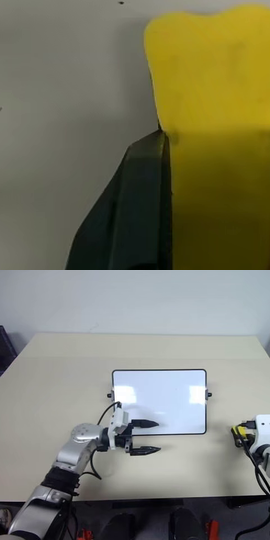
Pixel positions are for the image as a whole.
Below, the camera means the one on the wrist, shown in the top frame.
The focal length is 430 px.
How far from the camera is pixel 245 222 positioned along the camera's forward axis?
0.090 meters

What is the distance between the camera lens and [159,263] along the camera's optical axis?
6.4 centimetres

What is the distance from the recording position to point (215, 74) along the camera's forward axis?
0.094 metres

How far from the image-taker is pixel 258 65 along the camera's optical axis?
0.094 metres

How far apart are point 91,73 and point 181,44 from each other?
1.17 inches

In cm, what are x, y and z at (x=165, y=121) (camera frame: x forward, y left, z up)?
(9.4, -0.7, 0.3)

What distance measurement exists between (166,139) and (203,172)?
0.034 feet

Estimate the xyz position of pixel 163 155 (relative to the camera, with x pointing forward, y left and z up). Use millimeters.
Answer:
(80, -5, -4)

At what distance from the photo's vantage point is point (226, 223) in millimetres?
90

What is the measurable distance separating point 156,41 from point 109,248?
0.052 m

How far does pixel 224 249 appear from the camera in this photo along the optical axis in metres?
0.090

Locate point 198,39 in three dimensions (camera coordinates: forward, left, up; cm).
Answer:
(9.7, -1.4, 2.2)

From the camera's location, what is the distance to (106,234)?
0.068 metres

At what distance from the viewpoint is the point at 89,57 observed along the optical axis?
0.386ft

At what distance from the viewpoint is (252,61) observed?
0.094 m
